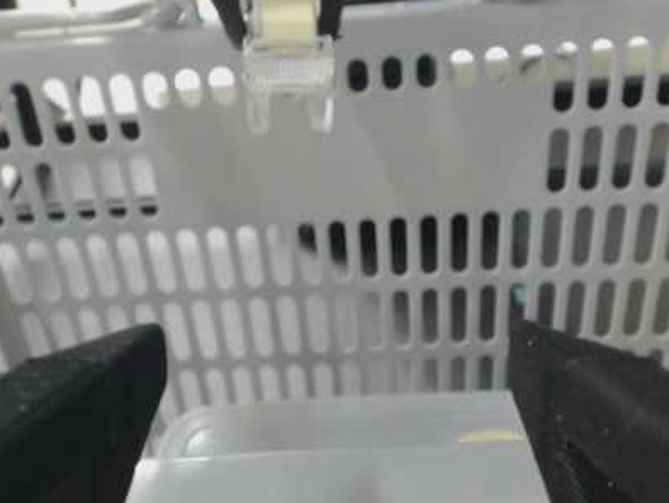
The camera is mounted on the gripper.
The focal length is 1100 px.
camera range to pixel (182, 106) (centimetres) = 43.8
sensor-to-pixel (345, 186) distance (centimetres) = 45.8
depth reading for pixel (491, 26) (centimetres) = 42.5
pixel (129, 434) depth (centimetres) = 14.0
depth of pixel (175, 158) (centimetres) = 45.1
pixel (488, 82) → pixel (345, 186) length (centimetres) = 7.1
